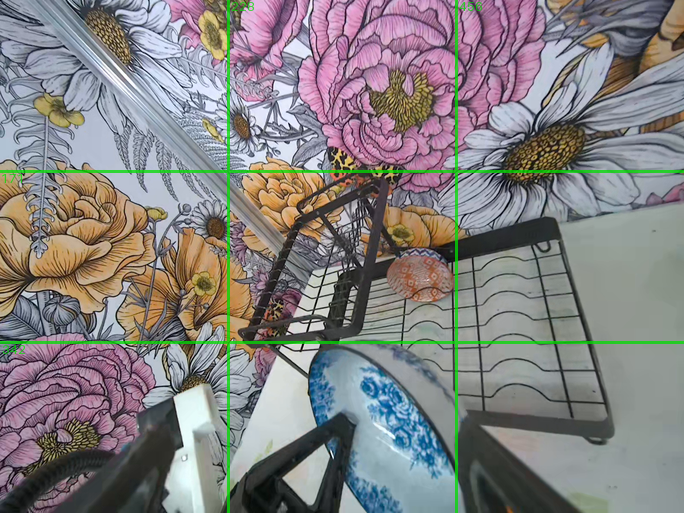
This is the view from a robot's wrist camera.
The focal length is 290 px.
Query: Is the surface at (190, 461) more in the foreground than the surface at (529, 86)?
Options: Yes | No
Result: Yes
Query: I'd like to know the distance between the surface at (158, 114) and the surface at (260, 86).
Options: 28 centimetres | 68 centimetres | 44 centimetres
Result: 28 centimetres
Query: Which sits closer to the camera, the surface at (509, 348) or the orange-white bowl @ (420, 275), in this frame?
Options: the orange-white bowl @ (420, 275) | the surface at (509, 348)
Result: the surface at (509, 348)
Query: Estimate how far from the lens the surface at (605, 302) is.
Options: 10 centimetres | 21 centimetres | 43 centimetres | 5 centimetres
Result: 43 centimetres
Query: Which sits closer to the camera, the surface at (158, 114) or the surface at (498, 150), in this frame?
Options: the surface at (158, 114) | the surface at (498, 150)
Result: the surface at (498, 150)
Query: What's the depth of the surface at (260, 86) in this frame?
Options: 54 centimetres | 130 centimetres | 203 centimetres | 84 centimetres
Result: 54 centimetres
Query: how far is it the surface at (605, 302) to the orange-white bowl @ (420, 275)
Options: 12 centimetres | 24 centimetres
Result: 24 centimetres
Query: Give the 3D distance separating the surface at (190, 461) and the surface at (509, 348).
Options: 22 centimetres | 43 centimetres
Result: 43 centimetres
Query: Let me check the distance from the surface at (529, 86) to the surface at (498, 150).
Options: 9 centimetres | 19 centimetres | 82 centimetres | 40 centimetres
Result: 9 centimetres
